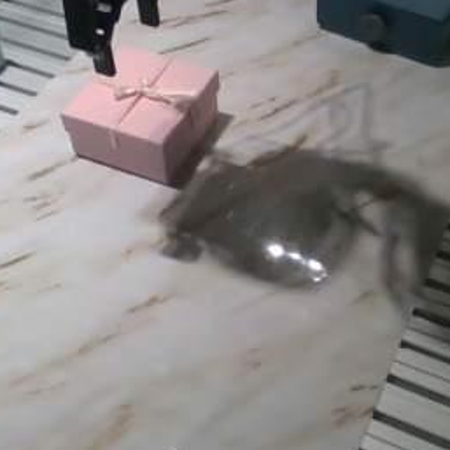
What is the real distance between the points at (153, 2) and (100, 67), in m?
0.100
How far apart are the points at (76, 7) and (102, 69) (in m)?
0.079
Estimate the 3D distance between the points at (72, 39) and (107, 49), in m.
0.039
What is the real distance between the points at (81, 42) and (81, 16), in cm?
3.0
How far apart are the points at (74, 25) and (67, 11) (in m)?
0.014
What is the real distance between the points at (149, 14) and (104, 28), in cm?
10.1
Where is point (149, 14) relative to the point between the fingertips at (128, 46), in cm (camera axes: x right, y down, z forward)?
2.0, -3.7, 1.6
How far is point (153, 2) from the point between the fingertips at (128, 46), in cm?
5.2
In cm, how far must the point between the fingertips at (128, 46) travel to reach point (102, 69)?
5.7
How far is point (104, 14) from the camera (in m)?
0.764
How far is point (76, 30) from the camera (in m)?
0.757
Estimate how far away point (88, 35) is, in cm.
74.5
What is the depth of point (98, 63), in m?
0.792
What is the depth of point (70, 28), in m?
0.750
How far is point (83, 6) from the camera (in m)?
0.726
